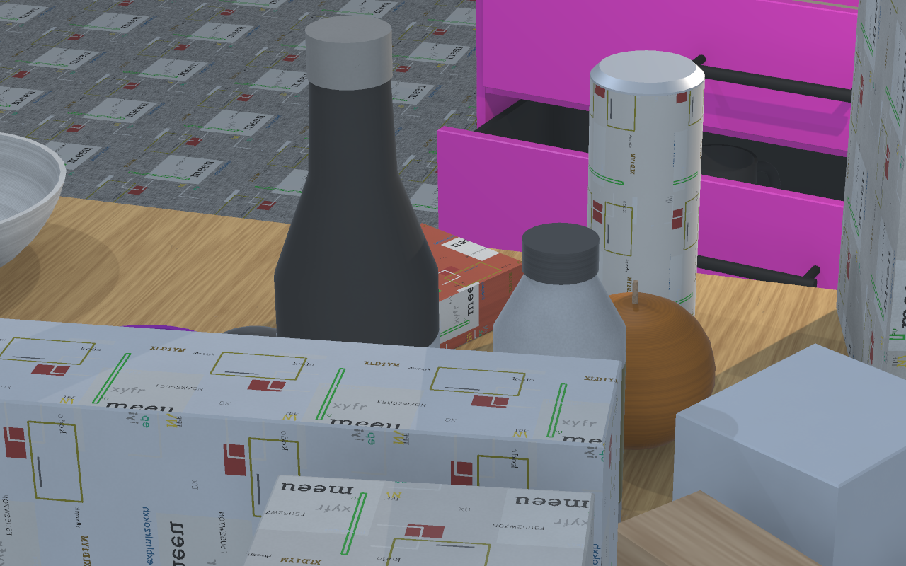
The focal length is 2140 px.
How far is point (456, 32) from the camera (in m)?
3.850
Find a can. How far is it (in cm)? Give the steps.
Position in the image: (646, 172)
Endpoints: (588, 180), (700, 184)
Size in pixels = √((700 − 588)² + (184 − 180)²) = 112 px
True size ≈ 5.2 cm
Distance = focal length × true size ÷ size in pixels = 2140 × 5.2 ÷ 112 = 99.4 cm
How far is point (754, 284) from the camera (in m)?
1.091
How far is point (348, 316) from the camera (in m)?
0.754
